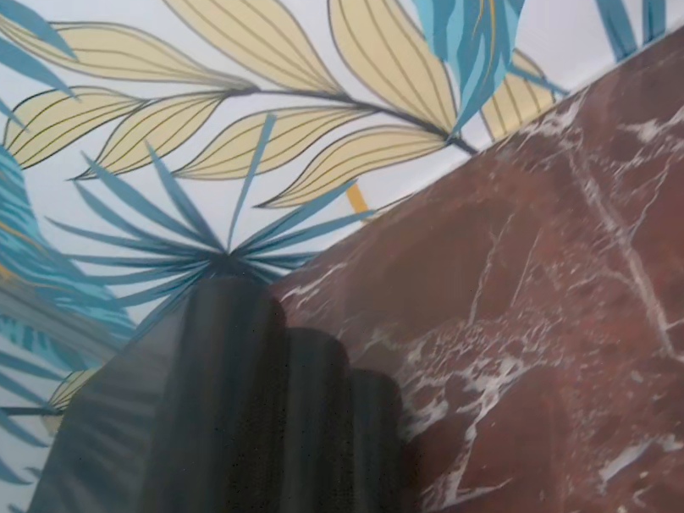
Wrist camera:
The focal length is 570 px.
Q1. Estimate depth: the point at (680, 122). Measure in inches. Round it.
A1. 16 in

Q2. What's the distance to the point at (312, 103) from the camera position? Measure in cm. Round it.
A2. 64 cm

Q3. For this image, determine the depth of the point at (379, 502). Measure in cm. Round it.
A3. 35 cm

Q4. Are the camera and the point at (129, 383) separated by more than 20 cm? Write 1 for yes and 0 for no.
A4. 1

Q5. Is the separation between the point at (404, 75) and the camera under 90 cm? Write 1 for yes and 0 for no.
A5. 1

